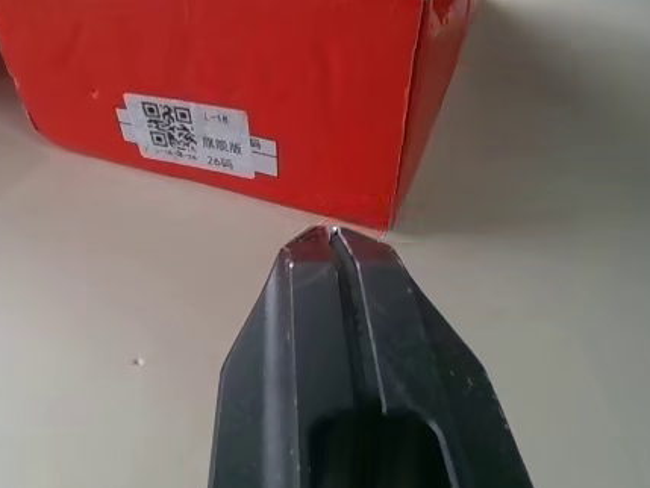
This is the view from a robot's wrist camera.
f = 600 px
The z-distance from the camera to the point at (102,385) is 15.7 cm.
Measured from the camera, the closer of the point at (75,338) and the point at (362,253) is the point at (362,253).
Of the point at (411,361) and the point at (67,209), nearest the camera position is the point at (411,361).
